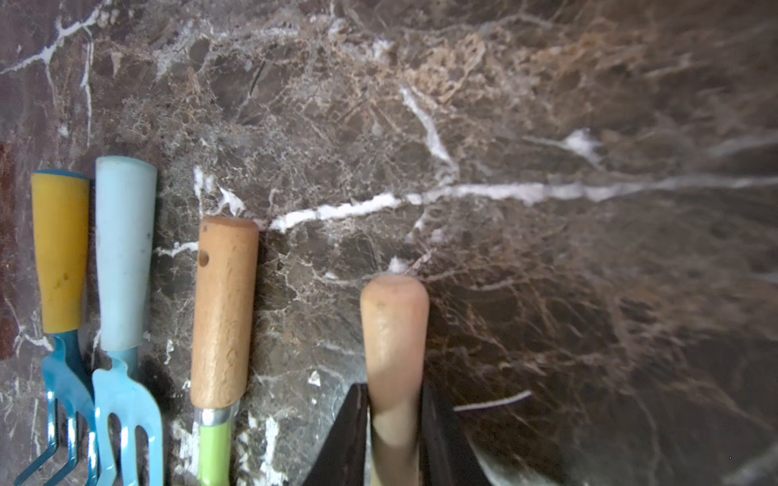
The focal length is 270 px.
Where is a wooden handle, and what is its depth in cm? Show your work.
Position in the image: (228, 235)
Opposite edges: (215, 408), (230, 218)
Span in pixels = sqrt((230 - 215)**2 + (408 - 218)**2) = 191 px
Physical span ~ 7.9 cm
Distance = focal length * physical span / span in pixels = 270 * 7.9 / 191 = 11.2 cm
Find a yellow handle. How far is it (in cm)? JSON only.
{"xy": [63, 206], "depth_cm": 17.8}
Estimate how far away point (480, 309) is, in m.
0.097
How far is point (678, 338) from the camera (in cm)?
7.6
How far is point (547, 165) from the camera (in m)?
0.089
